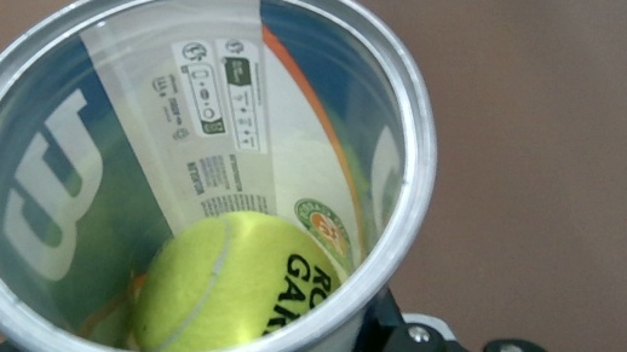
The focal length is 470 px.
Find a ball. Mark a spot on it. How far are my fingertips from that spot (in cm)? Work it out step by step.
Where the fingertips would meet: pixel (243, 297), depth ≈ 16.4 cm
Ball: pixel (226, 292), depth ≈ 13.7 cm
Forward = object depth − fingertip depth = 13.7 − 16.4 = -2.7 cm
Right of the fingertips ≈ -0.3 cm
Down from the fingertips ≈ -1.2 cm
Total distance = √(forward² + right² + down²) = √((-2.7)² + (-0.3)² + (-1.2)²) = 3.0 cm
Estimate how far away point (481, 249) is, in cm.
27.8
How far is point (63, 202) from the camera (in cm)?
12.2
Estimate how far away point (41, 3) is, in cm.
42.6
